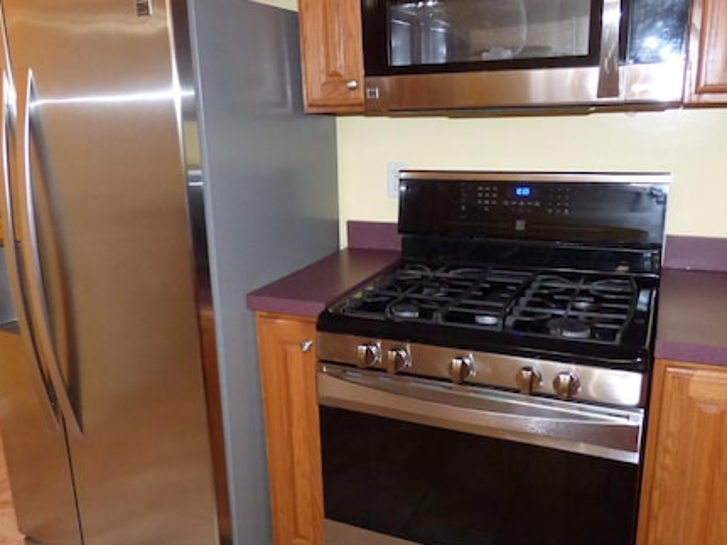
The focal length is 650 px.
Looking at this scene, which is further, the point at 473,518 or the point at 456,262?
the point at 456,262

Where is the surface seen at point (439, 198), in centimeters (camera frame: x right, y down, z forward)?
(25, -24, 213)

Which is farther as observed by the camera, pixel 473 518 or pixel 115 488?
pixel 115 488

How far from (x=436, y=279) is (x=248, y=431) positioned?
698 mm

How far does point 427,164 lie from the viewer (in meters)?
2.19

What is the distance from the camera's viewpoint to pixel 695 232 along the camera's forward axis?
1.90 m

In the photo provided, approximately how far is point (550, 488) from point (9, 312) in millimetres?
1653

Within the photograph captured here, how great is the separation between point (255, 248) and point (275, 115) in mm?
389

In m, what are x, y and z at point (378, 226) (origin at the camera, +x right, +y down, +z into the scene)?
(0.05, -0.16, 2.29)

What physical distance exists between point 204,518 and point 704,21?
5.76 feet

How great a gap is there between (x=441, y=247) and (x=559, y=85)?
0.71 metres

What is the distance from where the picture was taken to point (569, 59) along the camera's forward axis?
155 centimetres

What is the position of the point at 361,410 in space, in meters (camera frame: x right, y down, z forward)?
(0.00, 0.35, 1.63)

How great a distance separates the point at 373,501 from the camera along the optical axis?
5.59 ft

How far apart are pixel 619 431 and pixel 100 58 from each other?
1.44 m

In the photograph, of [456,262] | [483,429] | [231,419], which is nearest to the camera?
[483,429]

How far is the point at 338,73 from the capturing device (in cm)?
184

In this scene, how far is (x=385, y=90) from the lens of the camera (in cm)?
176

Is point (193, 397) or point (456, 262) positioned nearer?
point (193, 397)

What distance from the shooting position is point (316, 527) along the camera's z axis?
75.6 inches

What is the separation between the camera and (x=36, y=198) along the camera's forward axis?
172 cm

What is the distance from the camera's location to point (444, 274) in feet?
6.44

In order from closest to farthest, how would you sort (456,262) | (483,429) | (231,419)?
(483,429)
(231,419)
(456,262)
